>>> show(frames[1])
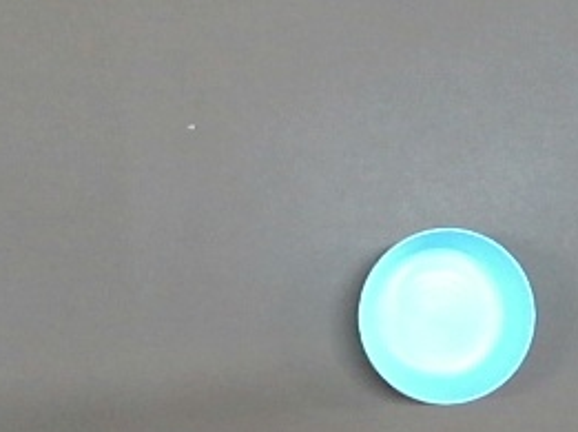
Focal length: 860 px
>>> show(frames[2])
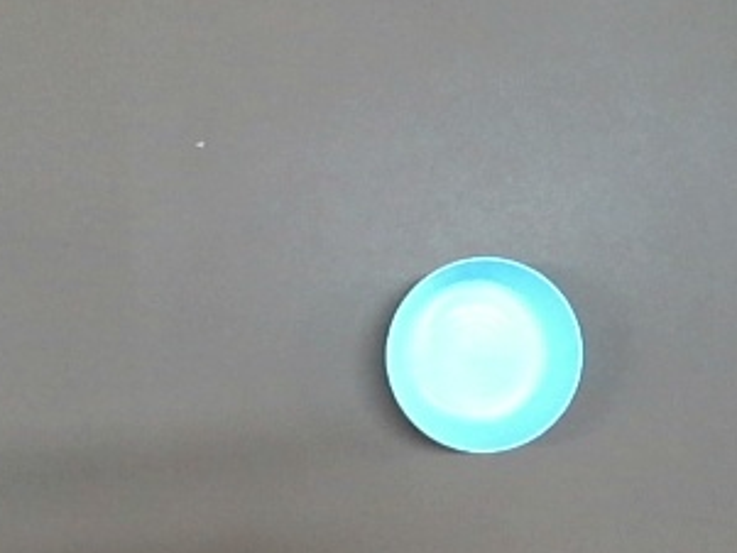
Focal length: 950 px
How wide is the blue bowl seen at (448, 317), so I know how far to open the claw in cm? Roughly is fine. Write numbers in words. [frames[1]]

thirteen centimetres

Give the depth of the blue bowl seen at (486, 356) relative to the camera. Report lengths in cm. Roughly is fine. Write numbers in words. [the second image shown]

sixty-two centimetres

